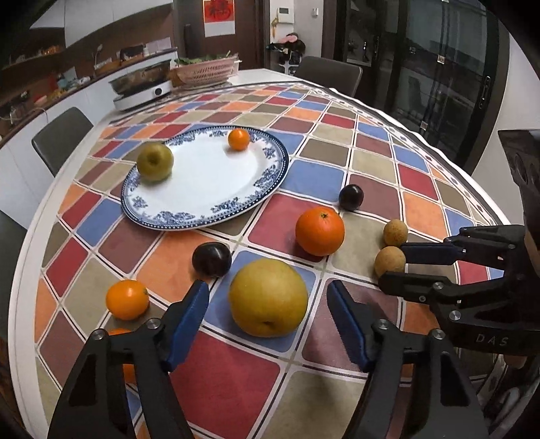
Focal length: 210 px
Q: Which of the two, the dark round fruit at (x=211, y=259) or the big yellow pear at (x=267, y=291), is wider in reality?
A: the big yellow pear
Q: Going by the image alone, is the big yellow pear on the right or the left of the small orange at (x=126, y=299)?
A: right
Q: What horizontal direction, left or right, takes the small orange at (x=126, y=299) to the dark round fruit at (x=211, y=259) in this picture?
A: right
